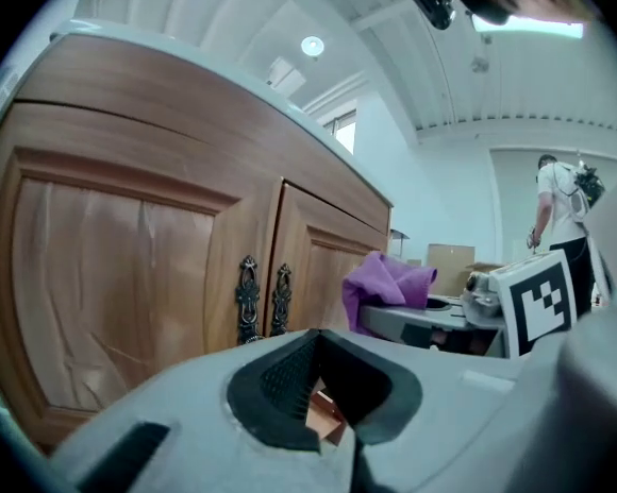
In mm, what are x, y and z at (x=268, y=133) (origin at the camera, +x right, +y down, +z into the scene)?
(-40, -110, 137)

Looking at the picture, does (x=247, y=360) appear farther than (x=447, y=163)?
No

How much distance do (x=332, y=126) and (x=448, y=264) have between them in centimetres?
467.8

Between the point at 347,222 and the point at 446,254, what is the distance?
7.325 feet

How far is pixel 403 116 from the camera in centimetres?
164.7

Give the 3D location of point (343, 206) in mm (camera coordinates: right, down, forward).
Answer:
(49, -57, 221)

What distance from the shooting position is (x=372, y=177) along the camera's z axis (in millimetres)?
273

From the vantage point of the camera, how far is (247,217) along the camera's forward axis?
0.131 metres

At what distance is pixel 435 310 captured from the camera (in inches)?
4.61

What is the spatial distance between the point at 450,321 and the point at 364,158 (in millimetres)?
3398

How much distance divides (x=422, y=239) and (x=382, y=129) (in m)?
2.335

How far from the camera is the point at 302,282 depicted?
177mm

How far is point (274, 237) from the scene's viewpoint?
15.2cm

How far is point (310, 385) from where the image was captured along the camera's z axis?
0.280 feet

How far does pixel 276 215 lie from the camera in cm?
15.0

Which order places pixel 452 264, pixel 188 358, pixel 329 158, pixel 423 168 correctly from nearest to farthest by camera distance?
pixel 188 358 → pixel 329 158 → pixel 452 264 → pixel 423 168

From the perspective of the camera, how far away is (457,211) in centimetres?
161.8

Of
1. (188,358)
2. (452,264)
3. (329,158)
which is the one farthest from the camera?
(452,264)

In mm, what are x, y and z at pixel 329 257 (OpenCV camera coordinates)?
(28, 15, 213)

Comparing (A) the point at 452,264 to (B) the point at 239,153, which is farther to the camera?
(A) the point at 452,264

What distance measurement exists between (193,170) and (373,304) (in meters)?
0.192

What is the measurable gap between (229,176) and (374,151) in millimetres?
3357
